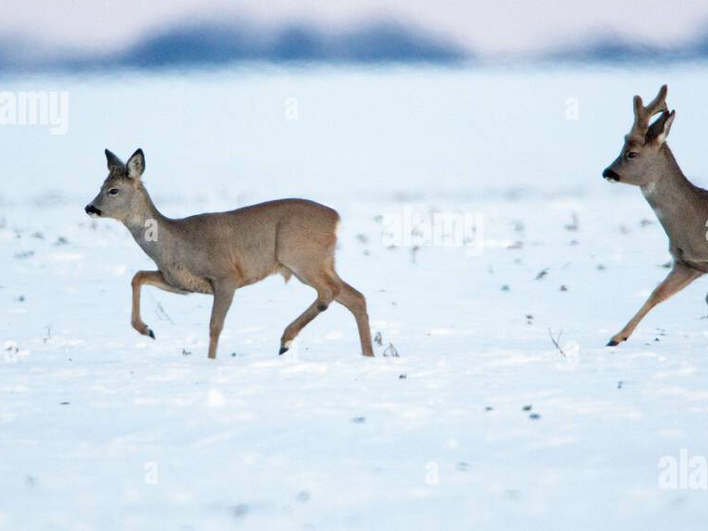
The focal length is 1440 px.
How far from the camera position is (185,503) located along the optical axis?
6.41 meters

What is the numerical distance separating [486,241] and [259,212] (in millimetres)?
7862

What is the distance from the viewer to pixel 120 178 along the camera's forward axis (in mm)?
10835

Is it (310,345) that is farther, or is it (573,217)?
(573,217)

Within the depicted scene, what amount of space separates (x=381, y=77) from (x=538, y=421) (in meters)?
24.7

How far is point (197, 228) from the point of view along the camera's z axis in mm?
10612

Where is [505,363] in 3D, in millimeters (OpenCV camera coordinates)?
(1043, 674, 9875)

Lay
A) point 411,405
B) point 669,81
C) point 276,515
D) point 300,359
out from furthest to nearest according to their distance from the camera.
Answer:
point 669,81 → point 300,359 → point 411,405 → point 276,515

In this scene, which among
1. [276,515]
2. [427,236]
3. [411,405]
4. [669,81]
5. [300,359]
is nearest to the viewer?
[276,515]

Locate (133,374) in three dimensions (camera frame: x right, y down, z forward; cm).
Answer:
(-147, 73, 969)

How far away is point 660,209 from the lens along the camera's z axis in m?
11.0

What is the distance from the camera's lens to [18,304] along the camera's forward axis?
13.7 meters

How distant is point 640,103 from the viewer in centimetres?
1116

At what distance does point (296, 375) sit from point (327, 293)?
1290 millimetres

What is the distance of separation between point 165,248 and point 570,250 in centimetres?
753

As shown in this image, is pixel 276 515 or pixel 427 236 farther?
pixel 427 236

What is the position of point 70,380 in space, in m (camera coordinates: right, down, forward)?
(-1.85, 0.75, 9.51)

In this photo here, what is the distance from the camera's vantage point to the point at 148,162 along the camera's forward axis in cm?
3050

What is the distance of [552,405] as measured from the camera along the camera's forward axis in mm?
8381

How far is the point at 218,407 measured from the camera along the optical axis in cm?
851

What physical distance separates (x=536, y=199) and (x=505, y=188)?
2213mm

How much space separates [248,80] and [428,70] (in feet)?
14.9

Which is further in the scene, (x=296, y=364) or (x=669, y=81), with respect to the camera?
(x=669, y=81)
